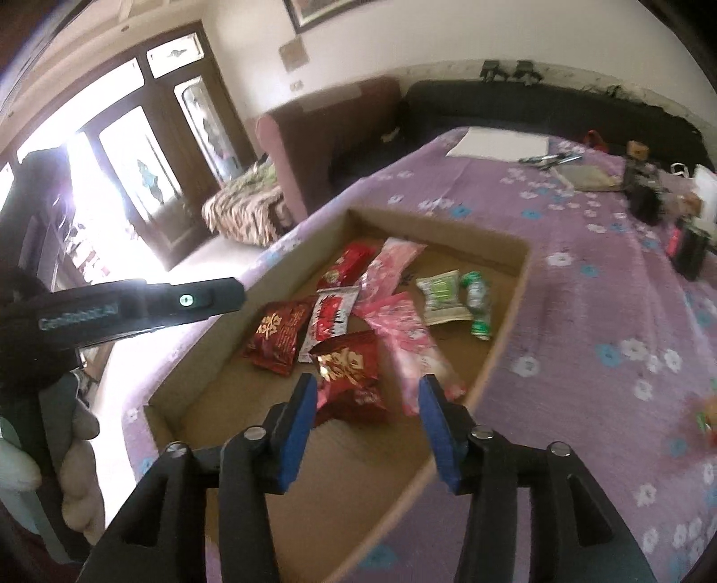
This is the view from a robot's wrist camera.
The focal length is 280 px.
Query: Tell me the distance from the viewpoint to the shallow cardboard box at 501,340.
1: 3.4 inches 2: 5.7 inches
Result: 2: 5.7 inches
Query: what is distance of the purple flowered bedspread at 582,314 to the camera
1: 14.2 inches 2: 6.8 inches
Result: 2: 6.8 inches
Query: Judging by depth only, is the point at 554,358 nearer to the viewer than the white sheet at 498,143?
1: Yes 2: No
Result: 1: Yes
Query: Which of these is closer to the viewer: the point at 282,176 or the point at 378,263?
1: the point at 378,263 2: the point at 282,176
Result: 1: the point at 378,263
Query: Please report the distance between the lens and the point at 143,408.
1: 13.5 inches 2: 6.6 inches 3: 9.4 inches
Result: 2: 6.6 inches
Query: Taking the point at 231,449 as the reference, how far behind it is the point at 223,299 in depth?
1: 1.3 inches 2: 2.4 inches
Result: 2: 2.4 inches
